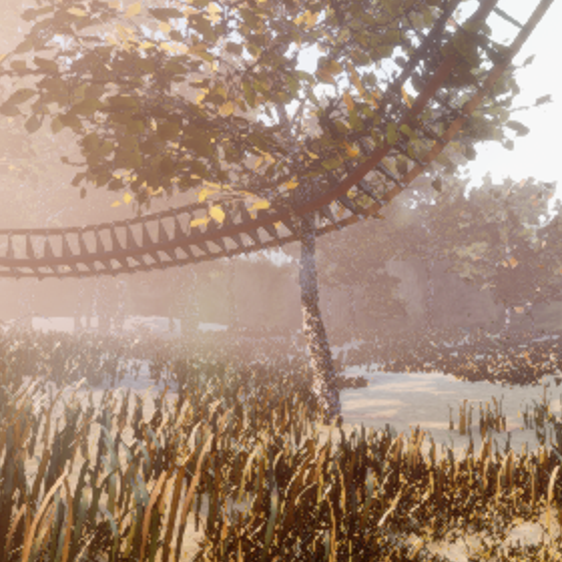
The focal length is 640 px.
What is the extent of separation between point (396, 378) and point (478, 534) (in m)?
27.0

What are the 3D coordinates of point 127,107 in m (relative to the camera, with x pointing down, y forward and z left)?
(-4.20, 15.63, 3.54)

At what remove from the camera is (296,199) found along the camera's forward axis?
21081 millimetres

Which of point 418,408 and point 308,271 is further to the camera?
point 418,408

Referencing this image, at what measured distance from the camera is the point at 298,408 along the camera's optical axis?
18679 millimetres

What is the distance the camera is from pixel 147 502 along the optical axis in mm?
7260

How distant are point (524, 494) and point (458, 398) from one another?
15.5 meters

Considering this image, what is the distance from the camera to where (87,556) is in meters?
7.14

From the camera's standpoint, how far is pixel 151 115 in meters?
16.1

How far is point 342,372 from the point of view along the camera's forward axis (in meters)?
42.3

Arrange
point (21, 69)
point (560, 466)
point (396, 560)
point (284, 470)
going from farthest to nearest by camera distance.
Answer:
point (21, 69) > point (560, 466) > point (284, 470) > point (396, 560)

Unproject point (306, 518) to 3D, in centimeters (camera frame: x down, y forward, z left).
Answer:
(344, 971, -45)

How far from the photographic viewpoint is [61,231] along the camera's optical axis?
29.3 metres

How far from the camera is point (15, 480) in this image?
7.54 meters

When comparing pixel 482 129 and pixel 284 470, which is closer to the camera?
pixel 284 470

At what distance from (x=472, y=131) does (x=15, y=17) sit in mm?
43261

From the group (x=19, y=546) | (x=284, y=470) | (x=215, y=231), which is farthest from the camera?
(x=215, y=231)

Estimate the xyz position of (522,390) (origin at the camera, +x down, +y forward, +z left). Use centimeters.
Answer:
(484, 2810, -1101)

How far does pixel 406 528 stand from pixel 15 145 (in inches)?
1580

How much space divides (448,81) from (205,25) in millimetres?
7174

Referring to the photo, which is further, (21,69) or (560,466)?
(21,69)

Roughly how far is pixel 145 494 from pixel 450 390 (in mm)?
24491

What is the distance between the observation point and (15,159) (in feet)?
162
